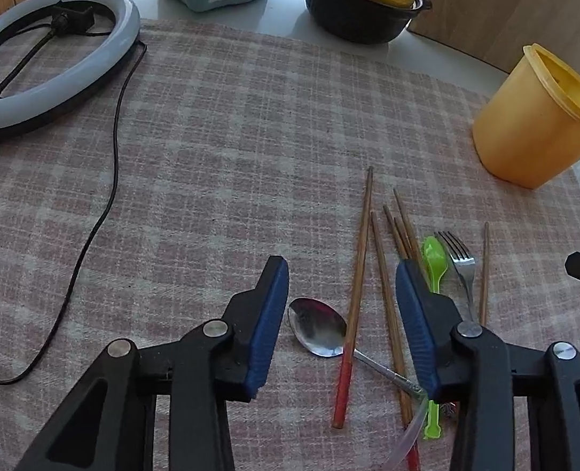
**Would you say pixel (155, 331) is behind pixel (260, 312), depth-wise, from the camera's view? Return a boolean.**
True

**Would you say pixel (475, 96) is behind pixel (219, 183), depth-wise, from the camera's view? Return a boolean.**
True

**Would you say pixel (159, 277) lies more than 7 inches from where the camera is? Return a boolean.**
True

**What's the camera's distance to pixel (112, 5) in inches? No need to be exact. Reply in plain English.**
Estimated at 11 inches.

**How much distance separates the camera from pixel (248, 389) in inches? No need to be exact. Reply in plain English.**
It's about 3 inches away.

